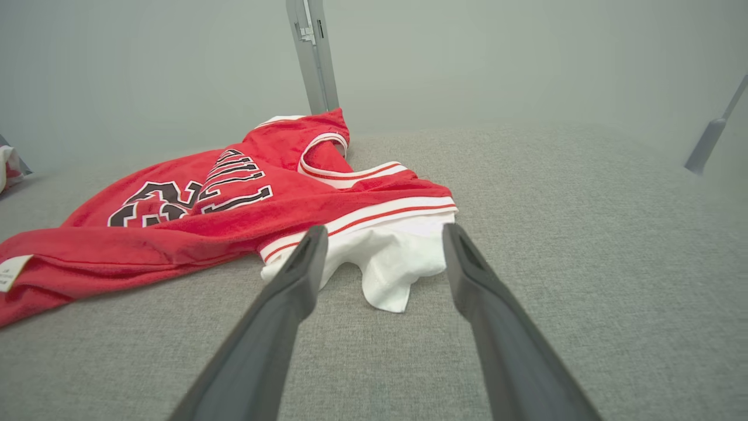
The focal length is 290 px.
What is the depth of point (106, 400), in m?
0.160
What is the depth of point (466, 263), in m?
0.083
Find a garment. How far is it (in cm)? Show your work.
Pixel: (234, 199)
Opposite edges: (64, 222), (457, 207)
Span in pixels = sqrt((457 - 64)^2 + (222 - 207)^2) = 393 px
True span ≈ 35.9 cm
Depth = focal length * true span / span in pixels = 290 * 35.9 / 393 = 26.5 cm
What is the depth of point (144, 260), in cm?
21.3
